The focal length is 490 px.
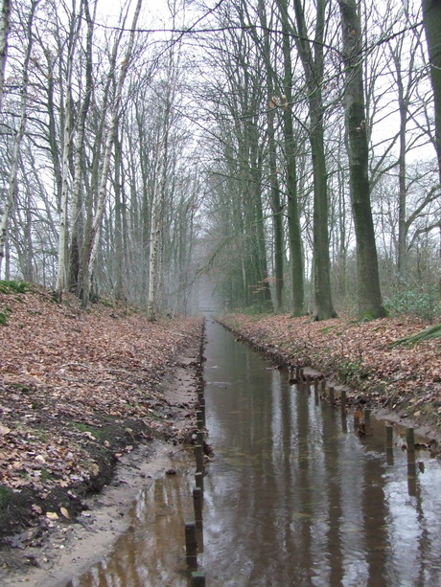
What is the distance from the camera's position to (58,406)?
21.7 feet

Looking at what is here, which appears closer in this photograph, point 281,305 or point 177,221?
point 281,305

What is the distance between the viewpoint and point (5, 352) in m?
9.24

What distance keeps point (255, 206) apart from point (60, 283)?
45.2 feet

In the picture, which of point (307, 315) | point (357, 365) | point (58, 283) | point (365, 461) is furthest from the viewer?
point (307, 315)

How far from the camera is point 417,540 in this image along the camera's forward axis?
4.06 meters

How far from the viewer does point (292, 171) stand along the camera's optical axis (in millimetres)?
21266

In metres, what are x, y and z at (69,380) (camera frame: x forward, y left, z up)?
(8.21, 2.54, -1.47)

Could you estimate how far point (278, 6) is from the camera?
637 inches

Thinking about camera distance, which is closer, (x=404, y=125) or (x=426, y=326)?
(x=426, y=326)

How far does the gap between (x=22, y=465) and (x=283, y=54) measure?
55.7 ft

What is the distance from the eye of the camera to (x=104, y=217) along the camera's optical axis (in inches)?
1212

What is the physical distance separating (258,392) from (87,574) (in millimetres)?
7855

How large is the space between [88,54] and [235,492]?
55.9 ft

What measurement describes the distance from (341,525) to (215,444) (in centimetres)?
307

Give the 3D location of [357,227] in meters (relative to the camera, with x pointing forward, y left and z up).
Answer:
(13.55, -3.79, 1.83)

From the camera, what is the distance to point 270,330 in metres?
21.3

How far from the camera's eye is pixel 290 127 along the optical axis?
19.0 metres

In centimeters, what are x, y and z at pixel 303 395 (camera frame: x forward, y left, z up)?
(1028, -174, -216)

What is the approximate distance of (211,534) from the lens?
4398mm

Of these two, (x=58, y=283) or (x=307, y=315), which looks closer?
(x=58, y=283)

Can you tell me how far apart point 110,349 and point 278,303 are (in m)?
17.6

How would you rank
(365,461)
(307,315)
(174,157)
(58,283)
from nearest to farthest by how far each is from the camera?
(365,461)
(58,283)
(307,315)
(174,157)
